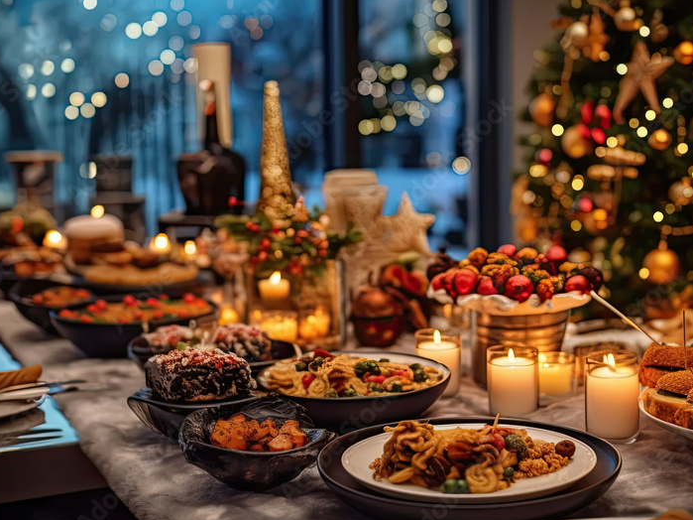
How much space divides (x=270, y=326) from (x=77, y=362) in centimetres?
48

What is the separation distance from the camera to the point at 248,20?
4961 mm

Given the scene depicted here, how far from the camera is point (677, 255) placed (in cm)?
351

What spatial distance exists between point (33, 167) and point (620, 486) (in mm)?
3650

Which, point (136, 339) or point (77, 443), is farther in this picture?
point (136, 339)

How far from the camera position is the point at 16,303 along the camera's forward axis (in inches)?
93.2

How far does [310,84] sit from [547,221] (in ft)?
6.38

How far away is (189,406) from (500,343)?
0.64 metres

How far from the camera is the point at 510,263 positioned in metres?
1.68

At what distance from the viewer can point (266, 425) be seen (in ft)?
4.20

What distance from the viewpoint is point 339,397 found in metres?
1.40

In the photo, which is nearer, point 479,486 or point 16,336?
point 479,486

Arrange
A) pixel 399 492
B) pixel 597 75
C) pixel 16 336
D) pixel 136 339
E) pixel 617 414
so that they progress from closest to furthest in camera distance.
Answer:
pixel 399 492 < pixel 617 414 < pixel 136 339 < pixel 16 336 < pixel 597 75

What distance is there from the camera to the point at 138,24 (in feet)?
15.3

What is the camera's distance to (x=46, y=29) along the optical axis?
14.7 ft

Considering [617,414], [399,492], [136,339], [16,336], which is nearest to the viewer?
[399,492]

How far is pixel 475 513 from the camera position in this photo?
3.33 feet

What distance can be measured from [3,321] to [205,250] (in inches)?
26.8

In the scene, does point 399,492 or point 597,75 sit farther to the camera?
point 597,75

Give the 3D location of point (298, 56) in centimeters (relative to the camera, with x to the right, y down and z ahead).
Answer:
(-29, -124, 512)

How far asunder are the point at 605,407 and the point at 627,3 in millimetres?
2505

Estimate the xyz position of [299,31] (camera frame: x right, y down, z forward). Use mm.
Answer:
(-281, -1386, 5099)

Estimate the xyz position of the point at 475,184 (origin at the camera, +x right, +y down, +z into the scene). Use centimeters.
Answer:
(85, -50, 550)
